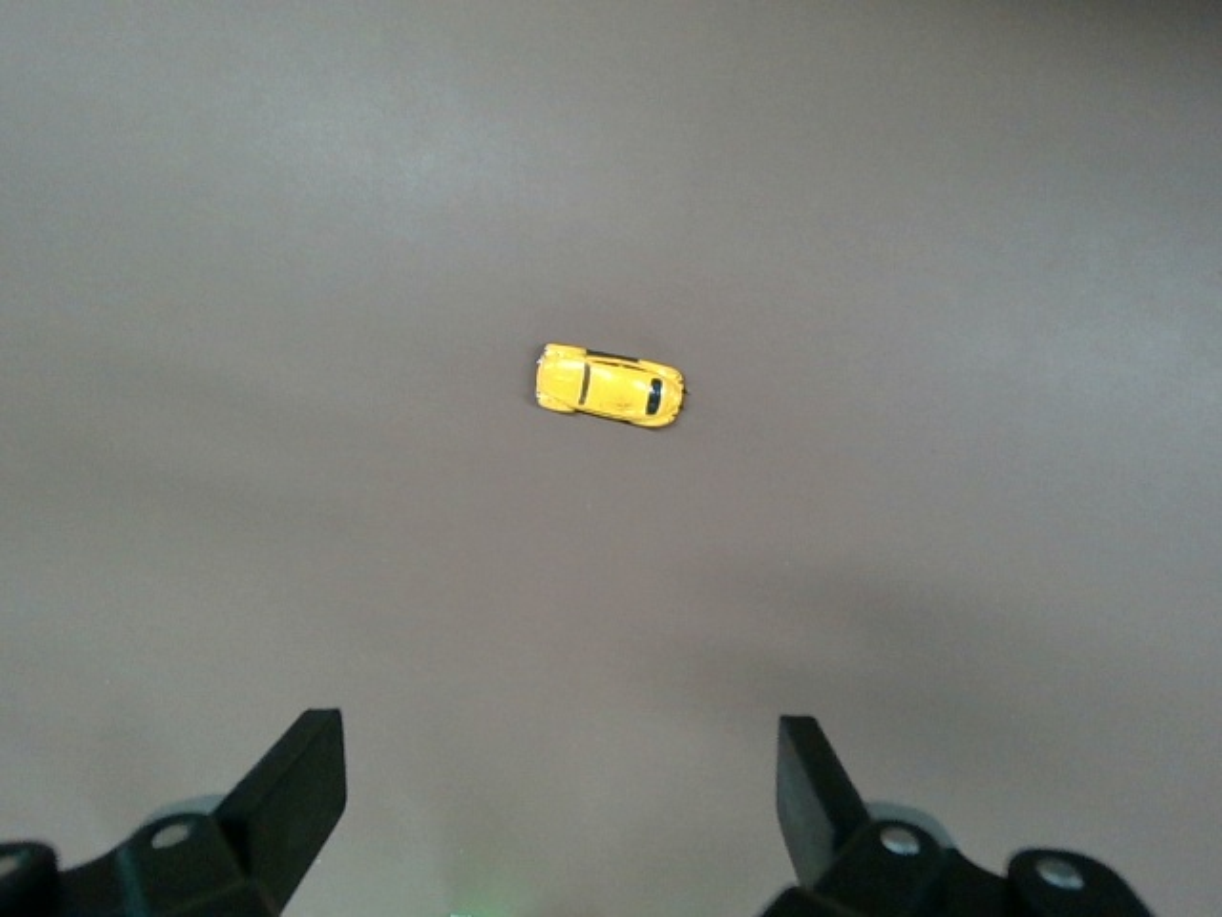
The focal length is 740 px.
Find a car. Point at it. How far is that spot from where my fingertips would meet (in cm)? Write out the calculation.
Where the fingertips would meet: pixel (567, 730), depth ≈ 16.4 cm
Car: pixel (579, 381), depth ≈ 52.9 cm
Forward = object depth − fingertip depth = 52.9 − 16.4 = 36.5 cm
Right of the fingertips ≈ -1.5 cm
Down from the fingertips ≈ -11.7 cm
Total distance = √(forward² + right² + down²) = √(36.5² + (-1.5)² + (-11.7)²) = 38.4 cm
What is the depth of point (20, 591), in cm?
61.4
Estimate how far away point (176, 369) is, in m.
0.575
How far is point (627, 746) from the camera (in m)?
0.606
